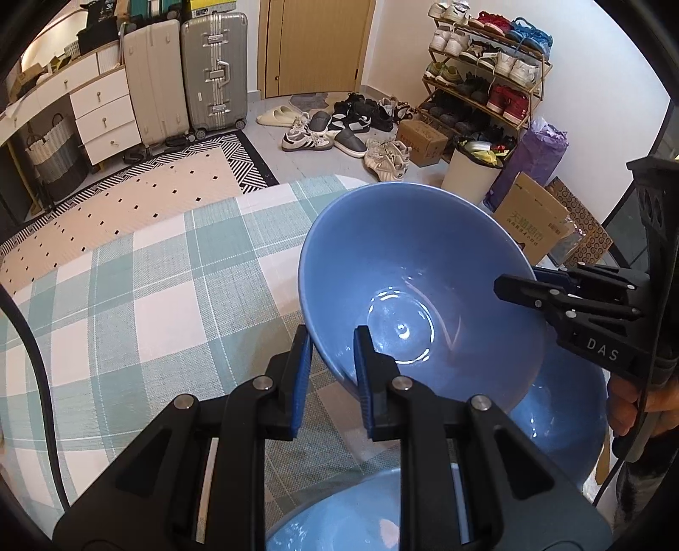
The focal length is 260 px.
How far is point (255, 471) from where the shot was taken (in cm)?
4.4

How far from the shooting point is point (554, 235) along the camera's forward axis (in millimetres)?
793

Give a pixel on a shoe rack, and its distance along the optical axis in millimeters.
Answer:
(487, 76), 952 millimeters

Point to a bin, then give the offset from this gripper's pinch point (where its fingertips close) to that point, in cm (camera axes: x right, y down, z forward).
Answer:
(470,170), offset (58.2, -43.3, 80.8)

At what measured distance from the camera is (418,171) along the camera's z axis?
1.250 m

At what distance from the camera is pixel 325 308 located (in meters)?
0.152

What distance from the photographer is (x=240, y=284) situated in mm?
252

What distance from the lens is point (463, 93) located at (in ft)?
3.460

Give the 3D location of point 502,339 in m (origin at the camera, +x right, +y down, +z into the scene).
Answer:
(0.125, 0.056, 0.157)

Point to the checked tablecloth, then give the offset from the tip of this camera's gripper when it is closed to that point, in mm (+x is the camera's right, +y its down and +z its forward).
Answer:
(149, 297), offset (-194, 0, 95)

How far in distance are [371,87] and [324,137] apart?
123.2cm

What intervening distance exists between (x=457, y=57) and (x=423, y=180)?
75.0 cm

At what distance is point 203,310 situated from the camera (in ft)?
0.752

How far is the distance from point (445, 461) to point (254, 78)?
214.9 centimetres

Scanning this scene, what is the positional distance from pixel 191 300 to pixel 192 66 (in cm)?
135.0

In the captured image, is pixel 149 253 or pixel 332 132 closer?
pixel 149 253

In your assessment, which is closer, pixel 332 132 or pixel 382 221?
pixel 382 221

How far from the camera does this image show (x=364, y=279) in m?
0.198

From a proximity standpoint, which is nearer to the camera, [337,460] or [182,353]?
[337,460]

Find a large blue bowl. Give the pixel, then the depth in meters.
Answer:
(407,271), 0.214 meters

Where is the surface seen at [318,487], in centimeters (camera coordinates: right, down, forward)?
(-1.1, 17.6, 14.9)
